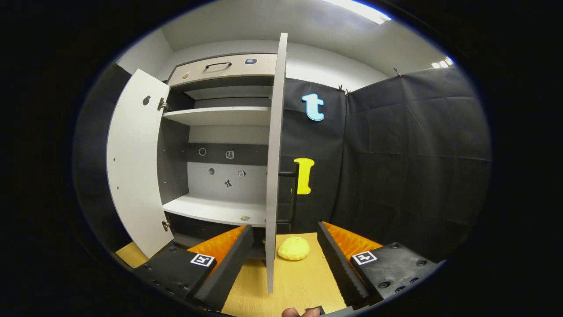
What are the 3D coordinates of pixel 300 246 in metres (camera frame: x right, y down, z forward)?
(0.098, 0.518, 0.634)

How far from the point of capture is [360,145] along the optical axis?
3.237 feet

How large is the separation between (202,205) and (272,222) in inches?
20.52

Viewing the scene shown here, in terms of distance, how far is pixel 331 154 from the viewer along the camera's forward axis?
114.5 centimetres

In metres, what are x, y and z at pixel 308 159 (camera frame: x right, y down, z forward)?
(0.212, -0.021, 1.109)

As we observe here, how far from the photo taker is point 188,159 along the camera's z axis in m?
0.685

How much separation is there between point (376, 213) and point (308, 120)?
96.2 cm

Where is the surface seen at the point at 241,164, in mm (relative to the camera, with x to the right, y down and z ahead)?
(-220, 18, 736)

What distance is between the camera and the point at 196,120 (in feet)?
1.805

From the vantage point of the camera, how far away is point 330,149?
114.1cm

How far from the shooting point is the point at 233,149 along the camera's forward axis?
0.723m

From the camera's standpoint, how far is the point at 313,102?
1.082m

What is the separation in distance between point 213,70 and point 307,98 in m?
0.859

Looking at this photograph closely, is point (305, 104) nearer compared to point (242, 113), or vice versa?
point (242, 113)

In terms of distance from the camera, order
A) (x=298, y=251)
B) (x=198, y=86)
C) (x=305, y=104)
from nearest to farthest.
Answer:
(x=198, y=86)
(x=298, y=251)
(x=305, y=104)

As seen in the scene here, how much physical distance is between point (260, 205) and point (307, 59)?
161.6 centimetres

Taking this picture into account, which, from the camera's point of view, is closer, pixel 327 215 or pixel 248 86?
pixel 248 86

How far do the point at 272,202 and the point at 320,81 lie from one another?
1.413 m

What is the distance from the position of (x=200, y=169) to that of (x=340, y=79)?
5.227 ft

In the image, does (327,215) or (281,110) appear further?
(327,215)

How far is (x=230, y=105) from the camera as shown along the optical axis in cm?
67.6

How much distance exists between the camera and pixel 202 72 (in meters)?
0.384

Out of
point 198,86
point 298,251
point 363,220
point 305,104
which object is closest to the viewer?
point 198,86
